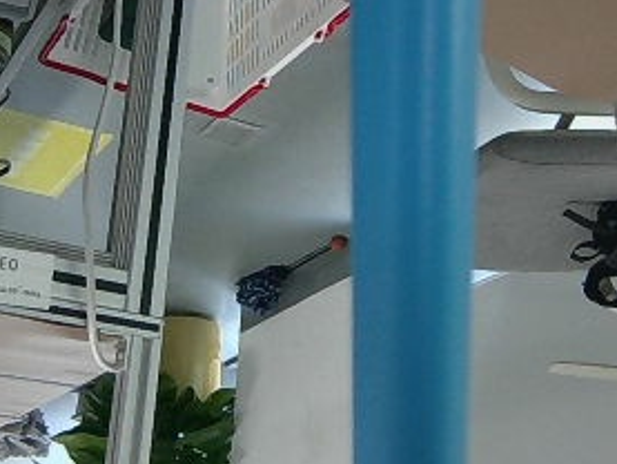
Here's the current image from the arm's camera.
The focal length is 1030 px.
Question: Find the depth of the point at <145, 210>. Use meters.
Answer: 1.003 m

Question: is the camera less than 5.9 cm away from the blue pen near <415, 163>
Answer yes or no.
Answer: no

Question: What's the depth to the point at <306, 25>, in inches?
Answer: 64.3 in

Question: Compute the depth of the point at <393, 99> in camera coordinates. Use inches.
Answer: 3.8 in

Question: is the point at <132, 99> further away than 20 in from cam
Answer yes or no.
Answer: yes

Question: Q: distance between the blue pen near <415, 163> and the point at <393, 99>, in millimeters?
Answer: 7 mm

